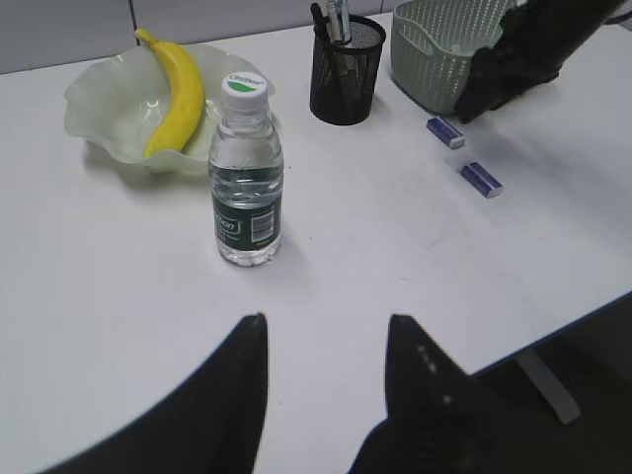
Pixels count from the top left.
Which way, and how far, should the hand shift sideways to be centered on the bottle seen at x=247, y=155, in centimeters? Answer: Left: 5.4 centimeters.
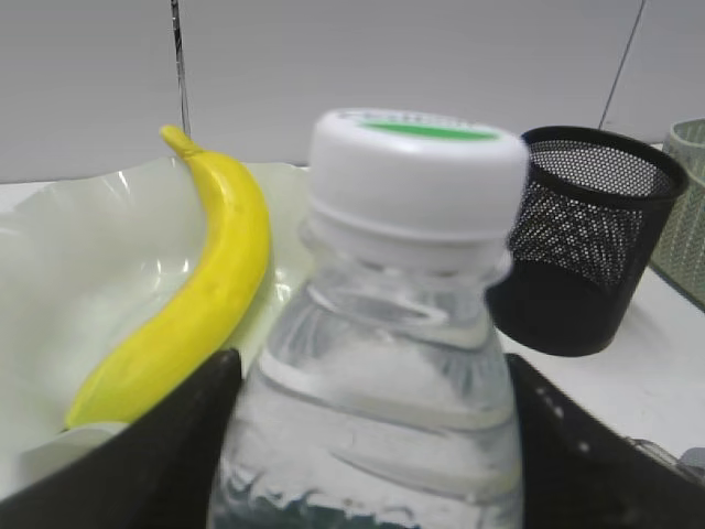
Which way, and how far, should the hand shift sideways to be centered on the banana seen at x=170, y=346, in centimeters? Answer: Left: 8.2 centimeters.
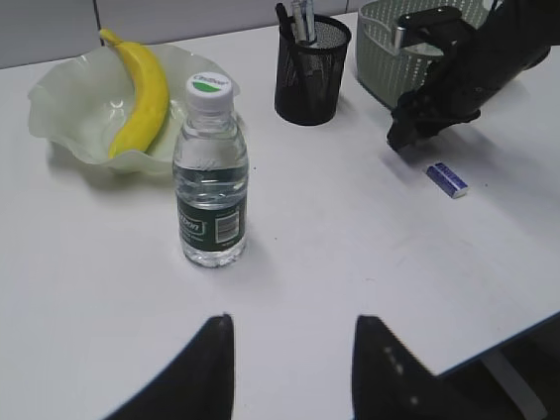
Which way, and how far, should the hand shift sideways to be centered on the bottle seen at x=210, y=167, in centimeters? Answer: Left: 5.6 centimeters.
